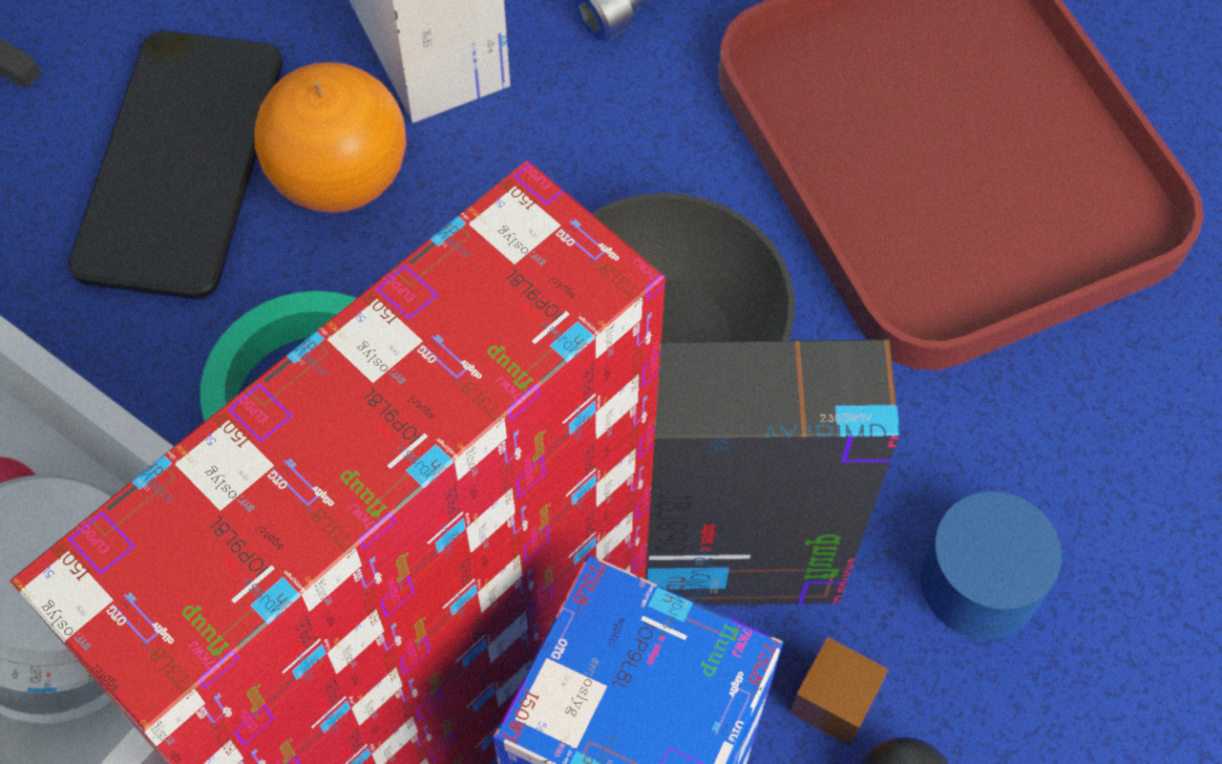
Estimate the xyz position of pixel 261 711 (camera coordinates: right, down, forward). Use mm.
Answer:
(-99, 93, 486)

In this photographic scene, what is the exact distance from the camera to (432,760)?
0.656 meters

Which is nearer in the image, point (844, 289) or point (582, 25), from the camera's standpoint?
point (844, 289)

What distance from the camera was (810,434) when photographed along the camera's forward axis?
0.604 m

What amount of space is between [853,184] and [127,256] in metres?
0.358

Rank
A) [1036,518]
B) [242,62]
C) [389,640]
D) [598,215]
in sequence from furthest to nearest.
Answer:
[242,62], [598,215], [1036,518], [389,640]

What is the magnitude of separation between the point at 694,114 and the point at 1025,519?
0.913 feet

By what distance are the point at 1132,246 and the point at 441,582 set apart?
457mm

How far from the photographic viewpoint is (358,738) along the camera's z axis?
0.569m

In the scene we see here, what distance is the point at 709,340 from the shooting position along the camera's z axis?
0.814 metres

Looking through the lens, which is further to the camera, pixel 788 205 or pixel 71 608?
pixel 788 205

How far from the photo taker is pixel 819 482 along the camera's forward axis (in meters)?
0.640

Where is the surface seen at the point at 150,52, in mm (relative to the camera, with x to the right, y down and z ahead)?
(-237, -170, 885)

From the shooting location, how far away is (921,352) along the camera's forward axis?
0.798 m

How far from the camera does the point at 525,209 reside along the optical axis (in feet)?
1.661

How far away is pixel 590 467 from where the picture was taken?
22.14 inches

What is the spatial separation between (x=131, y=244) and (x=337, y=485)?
41.1 centimetres
